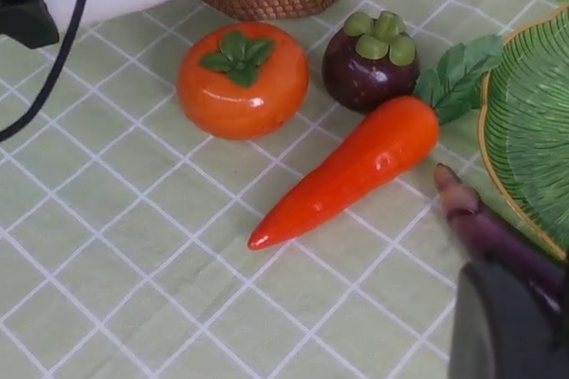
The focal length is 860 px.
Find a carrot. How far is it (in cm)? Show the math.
Position in the image: (389, 142)
Edge pixels: (253, 250), (501, 52)
Span in the image = sqrt((501 - 253)**2 + (250 - 52)**2) = 317 px
True span ~ 20.2 cm
Distance = focal length * true span / span in the image = 860 * 20.2 / 317 = 54.8 cm
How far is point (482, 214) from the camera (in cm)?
49.8
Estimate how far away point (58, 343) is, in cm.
50.9
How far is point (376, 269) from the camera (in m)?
0.517
